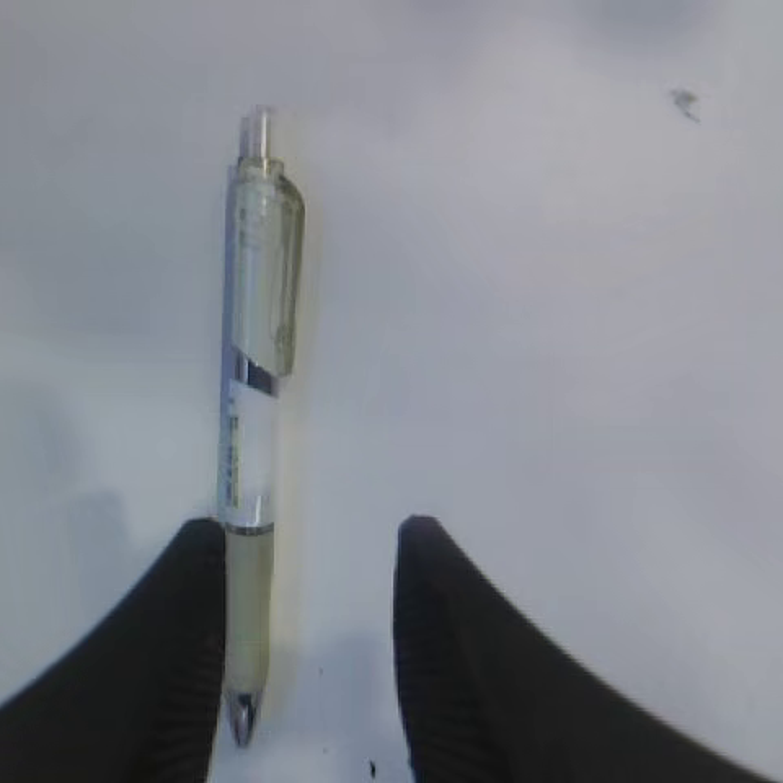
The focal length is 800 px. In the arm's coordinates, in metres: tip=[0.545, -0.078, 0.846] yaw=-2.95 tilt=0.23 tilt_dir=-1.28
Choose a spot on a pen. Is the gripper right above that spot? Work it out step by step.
Pen: at (252, 426)
Where the gripper would land: (315, 457)
Gap right in the image ≈ -0.015 m
Gap up in the image ≈ 0.009 m
Image right, in the arm's axes = (cos(yaw), sin(yaw)) = (cos(-2.95), sin(-2.95)) = (-0.982, -0.190)
Image up, in the arm's axes = (-sin(yaw), cos(yaw)) = (0.190, -0.982)
Move = gap right × image right + gap up × image up = -0.015 × (-0.982, -0.190) + 0.009 × (0.190, -0.982) = (0.016, -0.006) m
Target = tip + move = (0.545, -0.078) + (0.016, -0.006) = (0.561, -0.084) m
Distance to move = √(0.016² + (-0.006)²) = 0.017 m
Lined up (within 0.02 m)? 0.017 < 0.02, so yes
